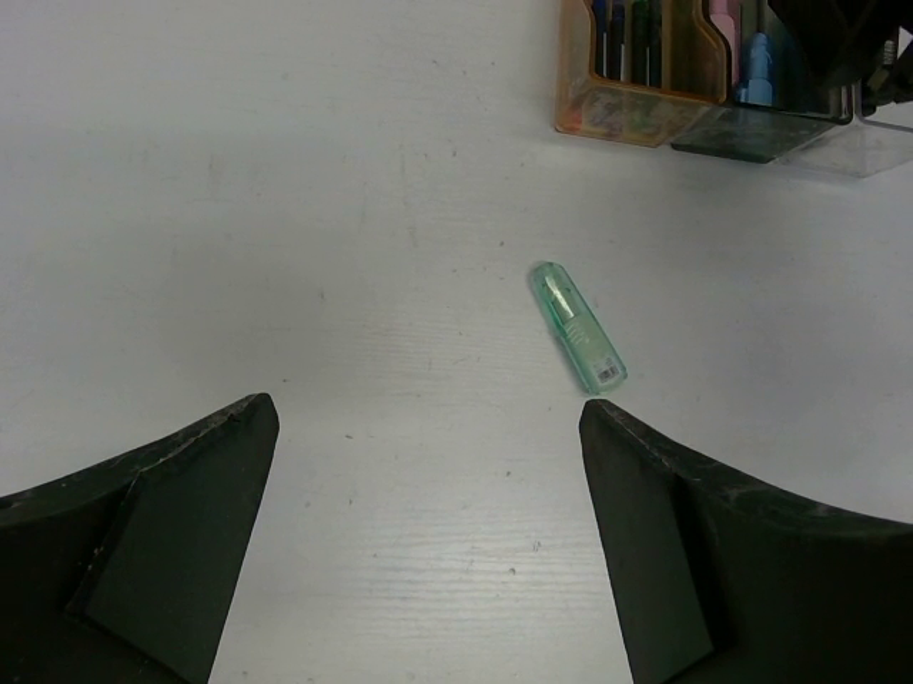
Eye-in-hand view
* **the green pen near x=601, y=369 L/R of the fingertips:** Right.
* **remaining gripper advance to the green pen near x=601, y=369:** 0.12 metres.
